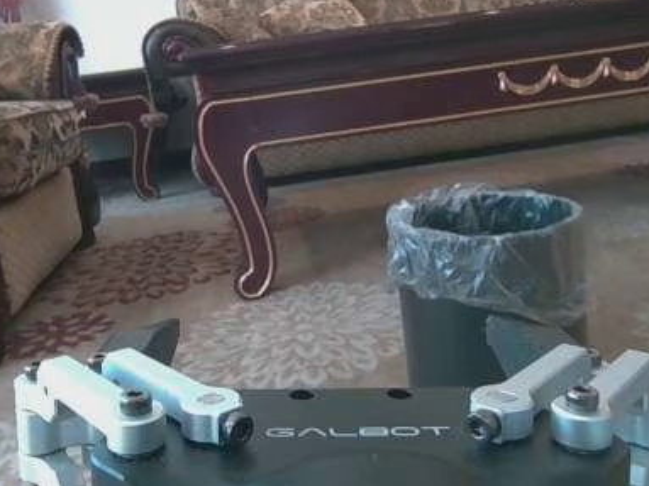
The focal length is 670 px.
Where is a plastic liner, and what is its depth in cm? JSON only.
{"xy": [473, 244], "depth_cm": 69.1}
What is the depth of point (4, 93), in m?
1.724
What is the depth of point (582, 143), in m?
2.573
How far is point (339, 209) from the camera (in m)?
2.026
